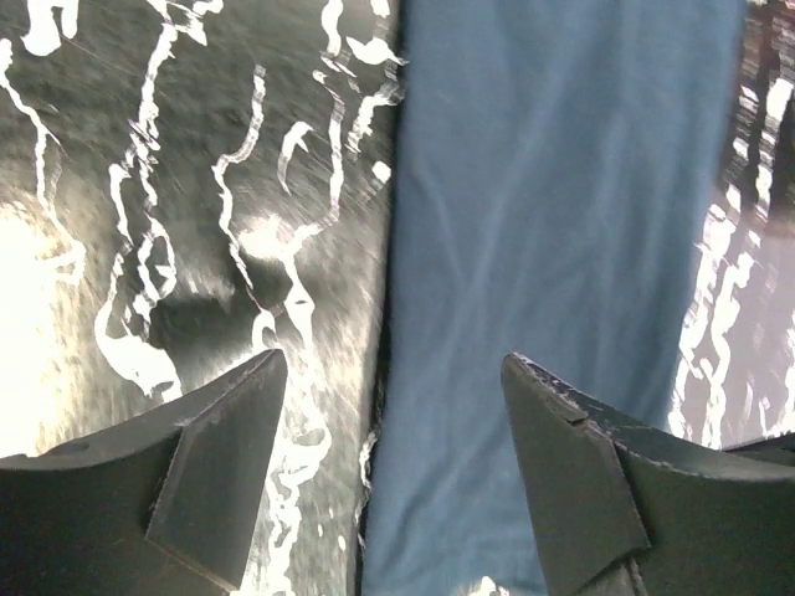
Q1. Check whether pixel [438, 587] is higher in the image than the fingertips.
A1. no

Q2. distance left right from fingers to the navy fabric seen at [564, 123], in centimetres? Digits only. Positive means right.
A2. 8.7

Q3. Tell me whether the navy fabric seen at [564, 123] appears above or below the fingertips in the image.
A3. above

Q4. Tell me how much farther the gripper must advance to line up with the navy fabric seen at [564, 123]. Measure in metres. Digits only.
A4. 0.154

